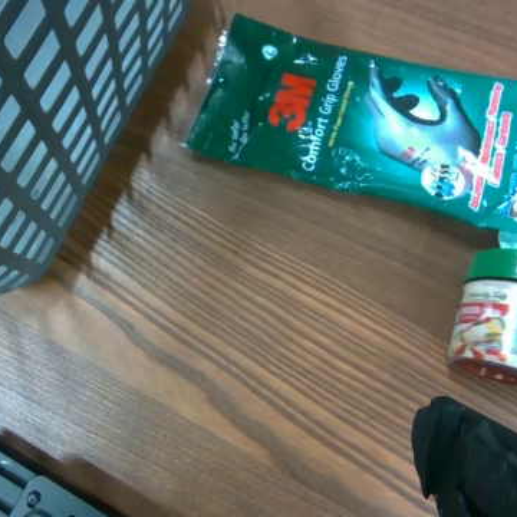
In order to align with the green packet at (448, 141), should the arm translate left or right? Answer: right
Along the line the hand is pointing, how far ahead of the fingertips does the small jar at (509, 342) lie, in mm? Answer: 180
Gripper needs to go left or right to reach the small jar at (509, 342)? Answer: right
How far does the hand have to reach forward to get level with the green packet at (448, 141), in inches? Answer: 11.9
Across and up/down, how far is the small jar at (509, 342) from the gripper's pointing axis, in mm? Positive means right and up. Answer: [203, -111]
